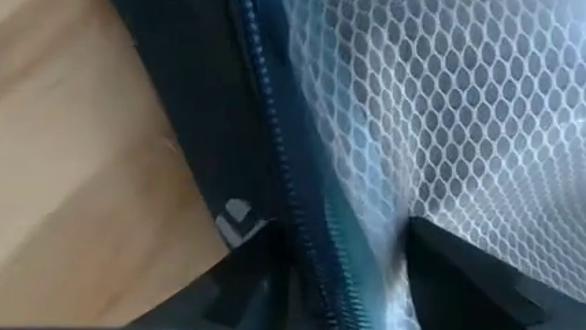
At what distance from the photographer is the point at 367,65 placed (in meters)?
0.112

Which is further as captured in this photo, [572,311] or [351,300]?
[351,300]

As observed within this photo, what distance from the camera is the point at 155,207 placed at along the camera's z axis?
0.416ft

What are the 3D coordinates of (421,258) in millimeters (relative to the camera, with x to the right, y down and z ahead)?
(27, 19, 92)

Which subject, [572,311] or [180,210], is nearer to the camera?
[572,311]

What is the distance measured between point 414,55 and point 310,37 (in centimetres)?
3.1

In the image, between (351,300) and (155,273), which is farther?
(155,273)

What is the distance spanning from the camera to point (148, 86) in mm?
131

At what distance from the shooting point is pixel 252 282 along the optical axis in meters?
0.070

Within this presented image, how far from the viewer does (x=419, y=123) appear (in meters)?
0.118

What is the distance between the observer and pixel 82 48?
125 mm

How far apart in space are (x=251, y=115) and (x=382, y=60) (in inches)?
1.57

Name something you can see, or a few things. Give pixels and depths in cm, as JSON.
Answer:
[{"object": "pouch", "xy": [486, 92], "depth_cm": 12.4}]

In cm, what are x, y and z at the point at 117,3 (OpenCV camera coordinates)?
(-4.9, -4.5, 12.5)

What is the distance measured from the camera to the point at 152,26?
11.6 centimetres

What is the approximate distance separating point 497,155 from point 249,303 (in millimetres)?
93

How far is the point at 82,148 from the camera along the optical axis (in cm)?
12.1
